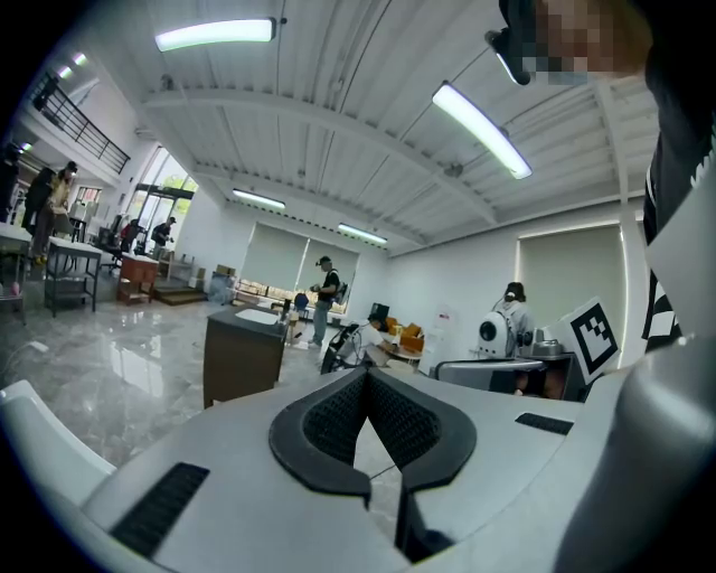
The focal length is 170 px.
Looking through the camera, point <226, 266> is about 4.08 metres away.
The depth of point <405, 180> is 2.22 metres.
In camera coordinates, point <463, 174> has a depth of 1.76 metres.
